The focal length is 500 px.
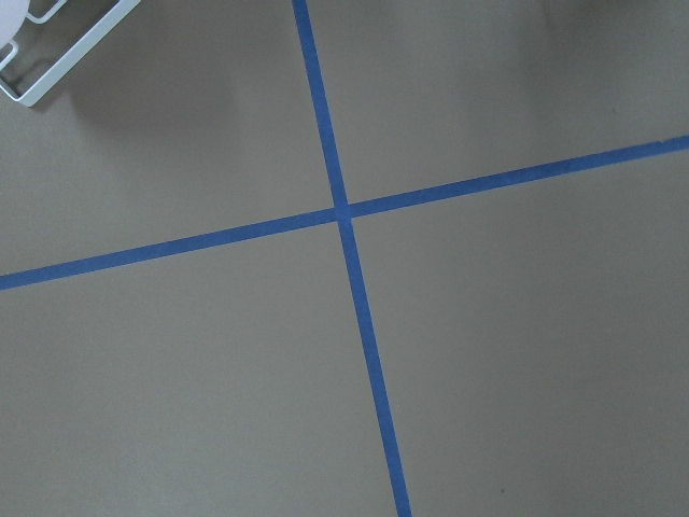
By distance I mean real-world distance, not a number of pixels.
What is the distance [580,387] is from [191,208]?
30.9 centimetres

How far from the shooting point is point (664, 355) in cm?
36.0

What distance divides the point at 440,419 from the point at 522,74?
0.254 meters

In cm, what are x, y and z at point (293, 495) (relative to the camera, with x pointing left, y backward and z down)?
(3.7, -36.3, 17.0)

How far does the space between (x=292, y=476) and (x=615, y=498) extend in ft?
0.770

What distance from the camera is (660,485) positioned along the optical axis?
361 mm

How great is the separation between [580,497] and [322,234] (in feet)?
0.875

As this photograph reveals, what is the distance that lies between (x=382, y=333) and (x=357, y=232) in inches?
2.96

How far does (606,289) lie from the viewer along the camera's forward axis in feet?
1.180

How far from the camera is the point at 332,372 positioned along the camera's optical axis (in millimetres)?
362

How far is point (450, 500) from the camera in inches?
14.26

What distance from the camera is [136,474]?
363 mm

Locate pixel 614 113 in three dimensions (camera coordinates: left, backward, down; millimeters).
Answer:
(-193, -358, -106)

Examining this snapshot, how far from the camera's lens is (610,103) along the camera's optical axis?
35.8 cm

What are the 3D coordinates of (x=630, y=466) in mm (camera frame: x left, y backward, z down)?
(-207, -361, 149)

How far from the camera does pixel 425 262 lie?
1.181 ft

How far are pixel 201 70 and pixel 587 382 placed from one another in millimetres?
357

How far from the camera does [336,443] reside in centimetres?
36.2
